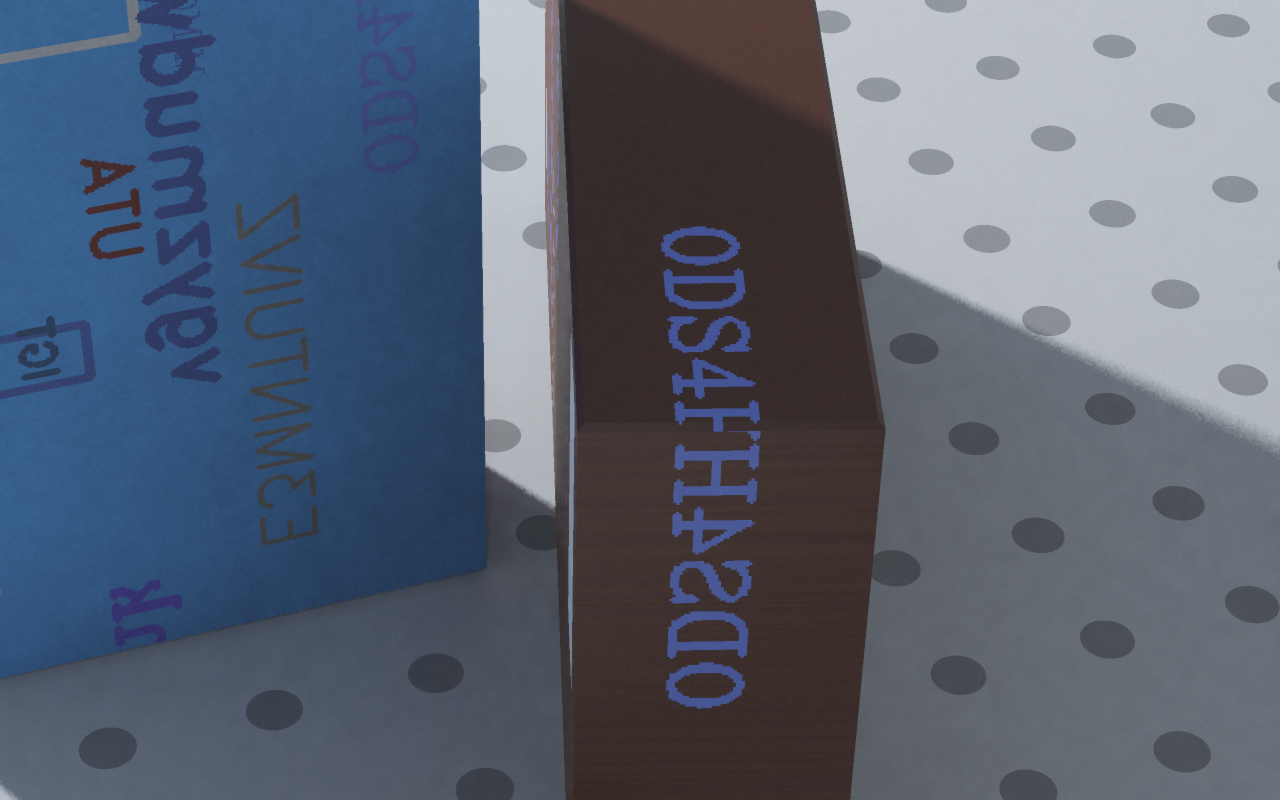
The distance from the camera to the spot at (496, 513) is 48.9 cm.
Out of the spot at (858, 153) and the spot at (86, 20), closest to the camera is the spot at (86, 20).
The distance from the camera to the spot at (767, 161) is 39.8 cm.
